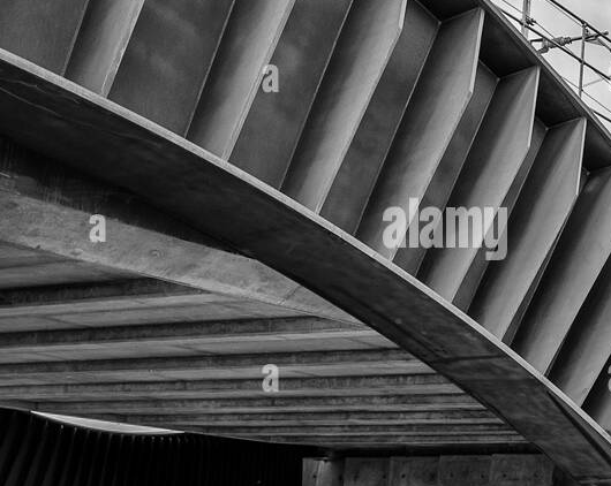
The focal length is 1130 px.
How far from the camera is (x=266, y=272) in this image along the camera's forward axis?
7488 millimetres

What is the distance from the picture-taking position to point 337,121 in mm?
6943

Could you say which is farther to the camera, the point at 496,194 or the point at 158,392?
the point at 158,392

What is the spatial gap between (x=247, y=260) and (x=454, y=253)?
1.59 meters

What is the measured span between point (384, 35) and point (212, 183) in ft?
5.49

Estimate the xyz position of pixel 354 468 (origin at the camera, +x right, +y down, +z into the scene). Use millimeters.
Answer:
(792, 3628, 18078)

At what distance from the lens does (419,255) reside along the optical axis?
7.92 m

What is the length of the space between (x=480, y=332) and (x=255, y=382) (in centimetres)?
454

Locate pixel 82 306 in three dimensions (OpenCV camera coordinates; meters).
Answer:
(-1.68, 0.49, 8.87)

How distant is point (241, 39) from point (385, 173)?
158cm

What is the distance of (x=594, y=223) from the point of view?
8.98 metres

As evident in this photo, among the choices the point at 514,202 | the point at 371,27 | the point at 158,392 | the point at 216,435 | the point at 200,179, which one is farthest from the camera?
the point at 216,435

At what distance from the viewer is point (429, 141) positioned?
7.53m

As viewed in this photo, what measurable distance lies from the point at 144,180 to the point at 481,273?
3.16 meters

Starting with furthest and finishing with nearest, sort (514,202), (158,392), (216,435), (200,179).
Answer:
(216,435), (158,392), (514,202), (200,179)

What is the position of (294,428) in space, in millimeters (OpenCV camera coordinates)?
(-138, 2517, 15288)

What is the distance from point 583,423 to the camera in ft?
29.0

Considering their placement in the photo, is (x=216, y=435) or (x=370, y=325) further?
(x=216, y=435)

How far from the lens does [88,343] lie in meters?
10.2

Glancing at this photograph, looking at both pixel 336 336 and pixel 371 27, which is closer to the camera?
pixel 371 27

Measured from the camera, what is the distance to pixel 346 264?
7.05m

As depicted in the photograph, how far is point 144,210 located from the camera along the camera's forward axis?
6.55 metres

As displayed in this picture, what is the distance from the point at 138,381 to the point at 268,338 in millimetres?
3104
